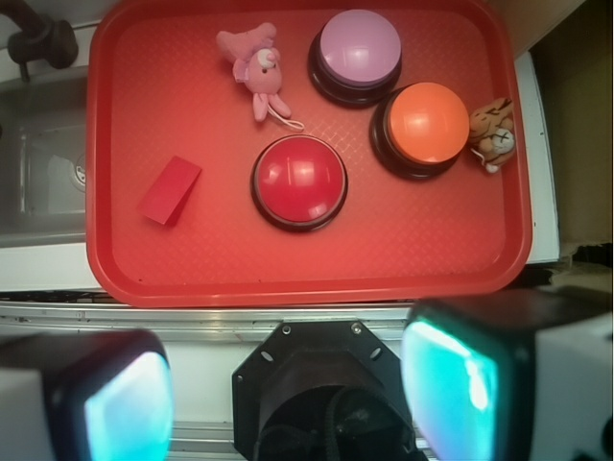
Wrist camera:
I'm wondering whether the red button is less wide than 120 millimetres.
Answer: Yes.
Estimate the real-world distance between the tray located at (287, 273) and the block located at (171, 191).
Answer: ~128 millimetres.
